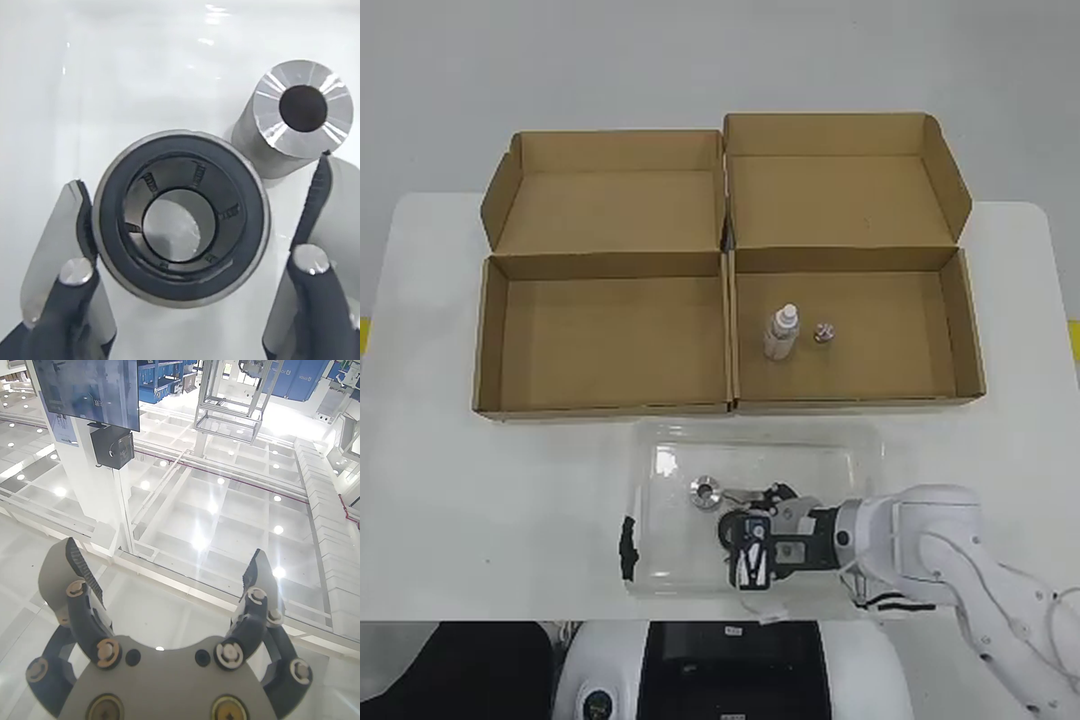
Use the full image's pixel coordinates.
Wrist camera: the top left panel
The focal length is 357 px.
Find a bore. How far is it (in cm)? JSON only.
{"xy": [296, 119], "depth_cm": 13.1}
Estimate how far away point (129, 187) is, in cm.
10.3
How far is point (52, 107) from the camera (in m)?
0.17
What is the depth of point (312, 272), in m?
0.08
